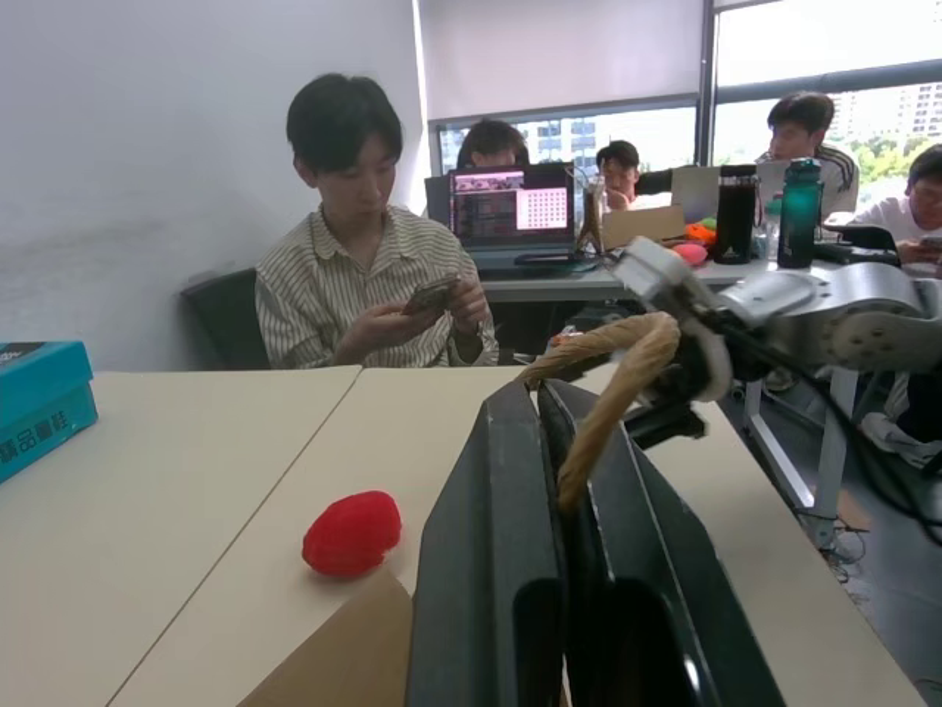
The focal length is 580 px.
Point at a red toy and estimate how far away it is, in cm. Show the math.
Position in the image: (351, 533)
Opposite edges: (317, 572), (392, 497)
Apparent size = √((392 - 317)² + (572 - 497)²) = 106 px
Physical size ≈ 7.4 cm
Distance = focal length × physical size / apparent size = 580 × 7.4 / 106 = 40.5 cm
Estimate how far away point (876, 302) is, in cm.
34.8
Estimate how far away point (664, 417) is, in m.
0.355
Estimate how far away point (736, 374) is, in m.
0.369
